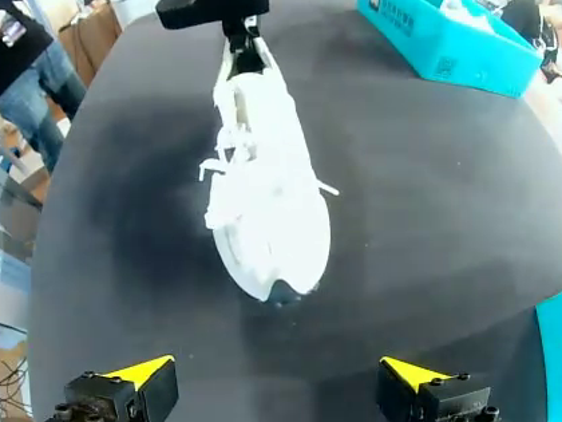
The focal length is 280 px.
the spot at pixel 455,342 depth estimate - 22 cm
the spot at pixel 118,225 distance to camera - 29 cm
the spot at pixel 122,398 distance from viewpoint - 5 cm
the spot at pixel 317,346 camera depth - 23 cm
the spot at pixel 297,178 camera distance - 23 cm
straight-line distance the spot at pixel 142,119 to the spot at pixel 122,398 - 42 cm
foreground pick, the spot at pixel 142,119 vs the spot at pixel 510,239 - the spot at pixel 510,239
